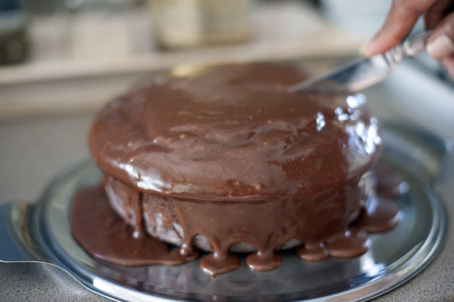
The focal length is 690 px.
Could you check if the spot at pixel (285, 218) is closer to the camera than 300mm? No.
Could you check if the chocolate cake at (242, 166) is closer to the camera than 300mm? No.
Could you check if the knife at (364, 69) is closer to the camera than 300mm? No.
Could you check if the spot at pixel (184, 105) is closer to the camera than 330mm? No.
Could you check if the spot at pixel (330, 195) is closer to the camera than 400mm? No.
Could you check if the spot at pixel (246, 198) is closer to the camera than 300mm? No.
